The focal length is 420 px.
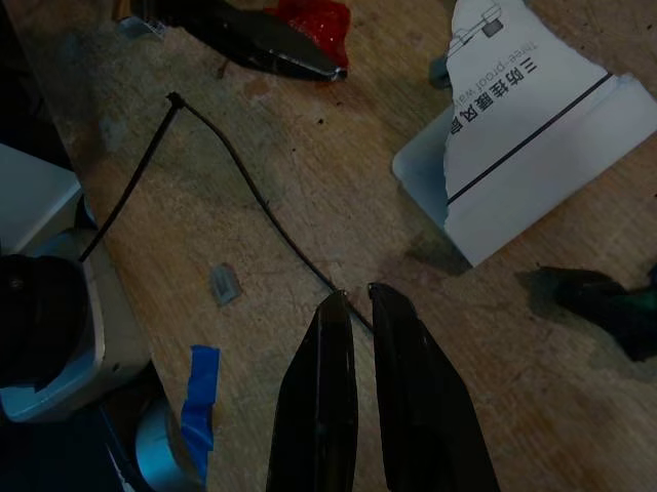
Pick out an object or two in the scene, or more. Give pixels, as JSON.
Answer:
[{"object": "red crumpled scrap", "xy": [317, 15]}]

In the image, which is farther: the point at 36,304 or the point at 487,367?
the point at 36,304

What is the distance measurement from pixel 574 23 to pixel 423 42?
62 mm

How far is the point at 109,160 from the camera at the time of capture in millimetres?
278

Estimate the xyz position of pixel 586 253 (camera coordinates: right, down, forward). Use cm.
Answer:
(9.5, 0.6, 15.4)

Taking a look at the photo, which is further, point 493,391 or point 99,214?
point 99,214

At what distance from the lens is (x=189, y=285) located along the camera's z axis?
0.229 m

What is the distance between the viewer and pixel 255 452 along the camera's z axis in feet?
0.625

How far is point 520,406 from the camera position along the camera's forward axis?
0.498 feet

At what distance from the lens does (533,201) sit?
0.162 m

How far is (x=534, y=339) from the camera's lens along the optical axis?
0.154 m

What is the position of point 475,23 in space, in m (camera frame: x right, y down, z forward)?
(0.057, -0.084, 0.165)

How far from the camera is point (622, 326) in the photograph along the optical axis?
139 mm

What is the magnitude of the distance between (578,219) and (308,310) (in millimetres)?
117

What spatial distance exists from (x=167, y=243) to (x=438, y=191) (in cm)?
15.5

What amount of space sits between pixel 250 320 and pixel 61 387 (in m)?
0.206

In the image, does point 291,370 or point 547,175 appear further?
point 547,175

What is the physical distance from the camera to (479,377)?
0.159 metres
